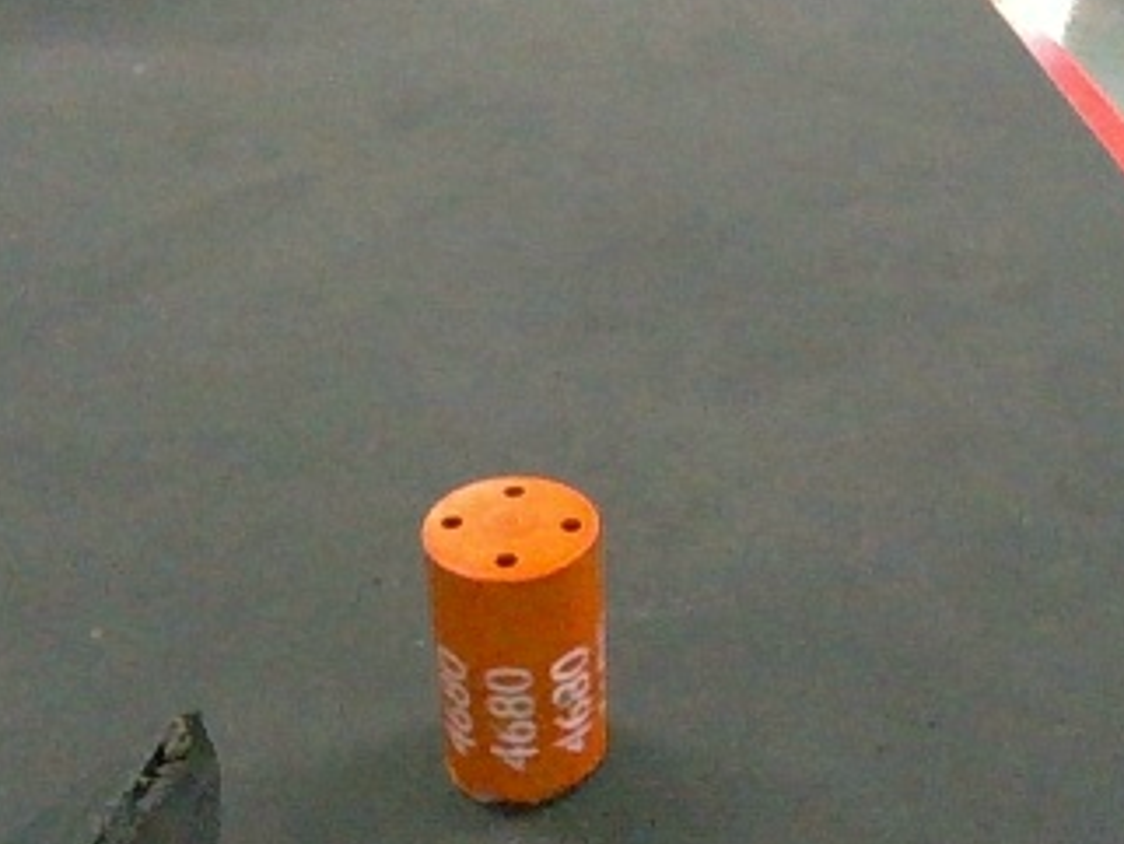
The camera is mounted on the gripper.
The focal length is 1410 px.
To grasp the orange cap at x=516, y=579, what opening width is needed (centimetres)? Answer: That'd be about 4.1 cm.
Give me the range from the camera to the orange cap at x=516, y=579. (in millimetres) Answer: 338 mm, roughly.
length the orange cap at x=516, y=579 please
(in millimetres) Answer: around 87 mm
